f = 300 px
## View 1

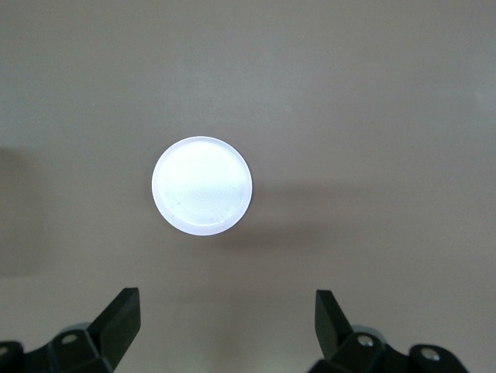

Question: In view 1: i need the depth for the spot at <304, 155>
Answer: Somewhere near 21.8 in.

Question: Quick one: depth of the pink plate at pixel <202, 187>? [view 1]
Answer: Somewhere near 21.9 in.

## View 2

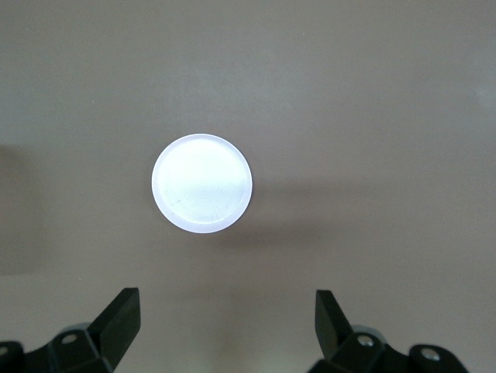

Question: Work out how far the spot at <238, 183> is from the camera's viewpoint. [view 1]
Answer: That's 21.8 in.

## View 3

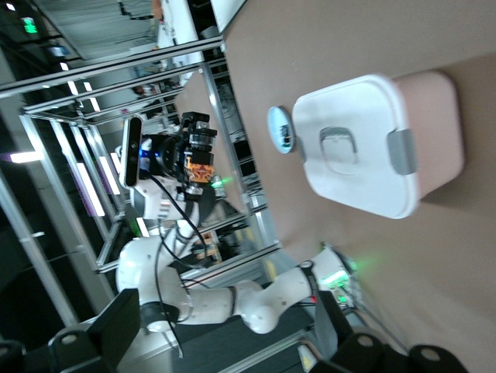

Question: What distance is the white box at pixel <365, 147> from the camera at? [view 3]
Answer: I'd say 20.0 in.

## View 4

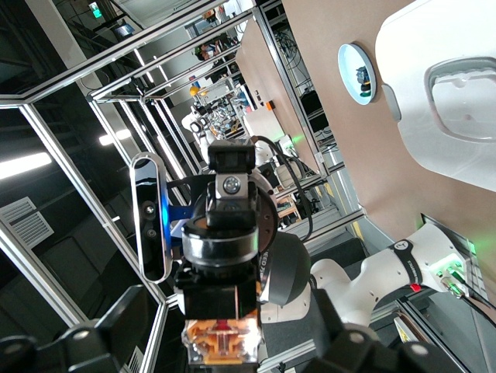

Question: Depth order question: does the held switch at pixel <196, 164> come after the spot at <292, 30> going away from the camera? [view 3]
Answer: No

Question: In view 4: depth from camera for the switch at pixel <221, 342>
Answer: Depth: 5.9 in.

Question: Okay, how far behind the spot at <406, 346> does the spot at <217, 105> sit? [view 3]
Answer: About 52.6 in further away.

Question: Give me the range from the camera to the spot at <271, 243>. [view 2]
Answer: Somewhere near 22.8 in.

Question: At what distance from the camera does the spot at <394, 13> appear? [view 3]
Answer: Somewhere near 21.3 in.

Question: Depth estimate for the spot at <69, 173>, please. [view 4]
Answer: That's 53.9 in.

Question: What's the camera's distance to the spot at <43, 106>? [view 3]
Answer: It's roughly 75.7 in from the lens.

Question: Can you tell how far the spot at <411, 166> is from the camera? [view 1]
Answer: 21.8 in or so.

